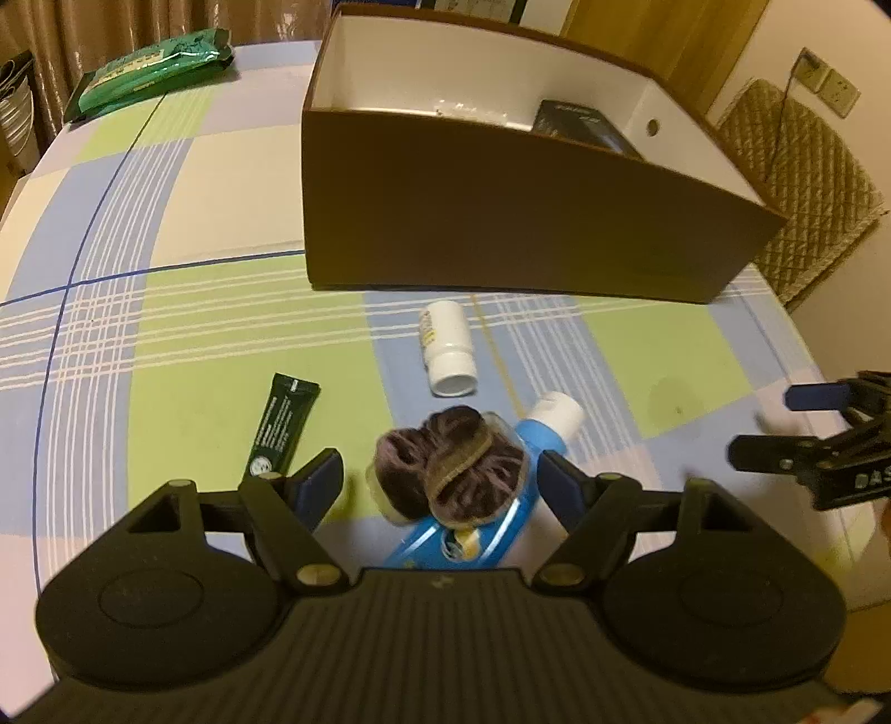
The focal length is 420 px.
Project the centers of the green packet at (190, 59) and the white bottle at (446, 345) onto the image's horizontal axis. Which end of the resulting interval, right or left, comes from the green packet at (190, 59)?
Left.

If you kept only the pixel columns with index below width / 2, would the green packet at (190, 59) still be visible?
Yes.

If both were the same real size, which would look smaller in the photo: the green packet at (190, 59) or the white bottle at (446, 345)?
The green packet.

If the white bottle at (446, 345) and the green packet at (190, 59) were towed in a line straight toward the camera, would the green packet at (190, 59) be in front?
No.

